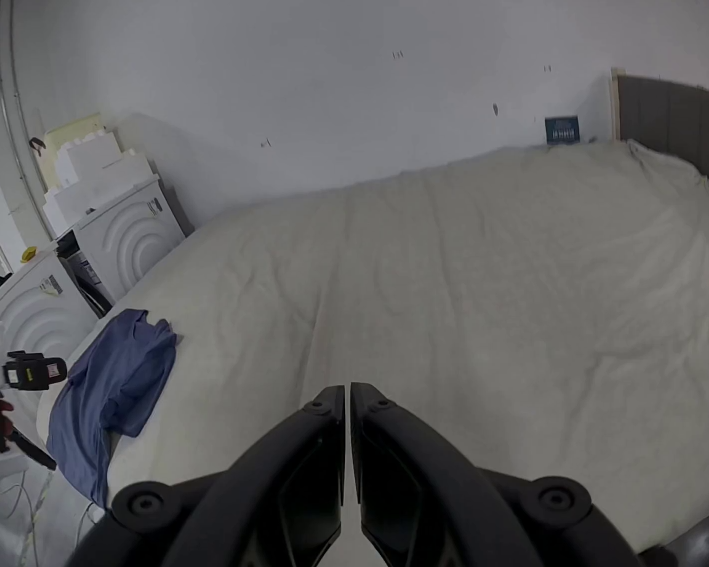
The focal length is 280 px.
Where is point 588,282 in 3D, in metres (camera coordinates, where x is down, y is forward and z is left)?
(0.006, 0.345, -0.362)

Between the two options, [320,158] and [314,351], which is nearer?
[314,351]

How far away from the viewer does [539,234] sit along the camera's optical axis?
471 mm

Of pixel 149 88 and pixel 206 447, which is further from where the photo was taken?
pixel 149 88

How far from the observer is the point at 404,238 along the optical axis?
598 mm

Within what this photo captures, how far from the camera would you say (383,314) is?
1.432 ft

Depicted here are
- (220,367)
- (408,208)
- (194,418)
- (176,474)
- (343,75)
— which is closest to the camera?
(176,474)

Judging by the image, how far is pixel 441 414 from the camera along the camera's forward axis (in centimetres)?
28.6

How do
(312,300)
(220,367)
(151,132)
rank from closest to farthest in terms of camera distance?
(220,367) → (312,300) → (151,132)

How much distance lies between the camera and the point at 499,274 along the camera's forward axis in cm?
42.6

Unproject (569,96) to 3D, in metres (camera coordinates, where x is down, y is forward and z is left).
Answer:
(-0.756, 0.782, -0.907)

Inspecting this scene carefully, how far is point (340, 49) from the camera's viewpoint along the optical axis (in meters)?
0.840

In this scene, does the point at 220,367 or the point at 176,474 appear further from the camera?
the point at 220,367

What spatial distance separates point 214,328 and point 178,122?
117.9 cm

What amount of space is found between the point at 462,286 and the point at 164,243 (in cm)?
133.5

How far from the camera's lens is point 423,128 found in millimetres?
998

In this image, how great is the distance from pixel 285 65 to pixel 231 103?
0.991 ft

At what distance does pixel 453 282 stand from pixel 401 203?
386 millimetres

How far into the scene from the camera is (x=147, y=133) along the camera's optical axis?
1.105 meters

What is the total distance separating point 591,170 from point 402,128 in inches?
28.09

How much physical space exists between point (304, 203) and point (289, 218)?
14.1cm

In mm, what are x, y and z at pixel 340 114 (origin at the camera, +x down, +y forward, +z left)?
(-674, 1003, 54)

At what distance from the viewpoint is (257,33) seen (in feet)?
2.648
